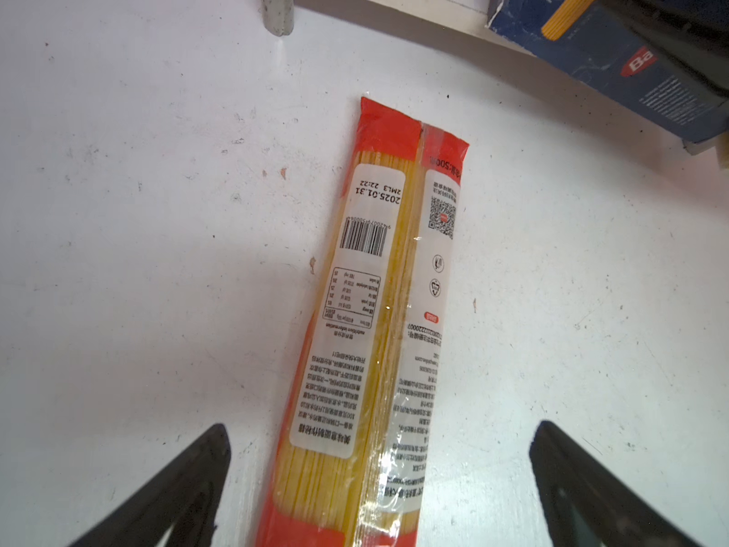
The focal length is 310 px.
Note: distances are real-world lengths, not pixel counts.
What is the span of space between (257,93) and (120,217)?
0.12m

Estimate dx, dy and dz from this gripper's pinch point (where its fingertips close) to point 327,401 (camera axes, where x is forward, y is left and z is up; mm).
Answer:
(73, 23, -15)

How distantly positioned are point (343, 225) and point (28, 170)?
0.18 m

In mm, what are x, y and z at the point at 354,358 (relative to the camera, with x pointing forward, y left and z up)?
(173, 5, -45)

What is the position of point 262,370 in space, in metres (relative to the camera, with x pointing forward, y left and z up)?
(0.185, 0.060, -0.053)

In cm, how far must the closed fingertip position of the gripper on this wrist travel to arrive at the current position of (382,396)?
7.6

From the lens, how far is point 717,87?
13.4 centimetres

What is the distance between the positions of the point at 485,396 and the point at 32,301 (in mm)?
270

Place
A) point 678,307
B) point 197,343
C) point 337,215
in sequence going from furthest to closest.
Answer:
1. point 678,307
2. point 337,215
3. point 197,343

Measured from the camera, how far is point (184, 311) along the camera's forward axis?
7.14 inches

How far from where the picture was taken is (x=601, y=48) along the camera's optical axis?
0.644 feet

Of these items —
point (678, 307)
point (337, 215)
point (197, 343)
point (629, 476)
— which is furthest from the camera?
point (678, 307)

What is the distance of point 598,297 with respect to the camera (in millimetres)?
254

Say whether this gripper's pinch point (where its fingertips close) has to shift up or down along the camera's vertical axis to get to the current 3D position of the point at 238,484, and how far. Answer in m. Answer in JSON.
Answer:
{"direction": "down", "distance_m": 0.058}

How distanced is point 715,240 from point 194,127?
50.3 centimetres

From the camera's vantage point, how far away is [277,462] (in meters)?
0.17

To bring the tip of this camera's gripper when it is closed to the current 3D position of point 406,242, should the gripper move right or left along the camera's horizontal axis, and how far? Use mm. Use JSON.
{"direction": "right", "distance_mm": 23}

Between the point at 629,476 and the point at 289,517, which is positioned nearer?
the point at 289,517

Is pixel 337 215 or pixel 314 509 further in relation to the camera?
pixel 337 215

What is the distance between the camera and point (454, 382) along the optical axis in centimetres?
21.0

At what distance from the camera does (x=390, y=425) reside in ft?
0.55

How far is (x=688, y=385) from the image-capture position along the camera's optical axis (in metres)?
0.26

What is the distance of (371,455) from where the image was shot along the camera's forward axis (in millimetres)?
161

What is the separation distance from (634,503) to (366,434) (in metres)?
0.12

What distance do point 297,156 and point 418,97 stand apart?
0.12 meters

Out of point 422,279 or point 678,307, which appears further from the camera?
point 678,307

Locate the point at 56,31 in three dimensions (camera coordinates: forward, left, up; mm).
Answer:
(198, 192, 141)
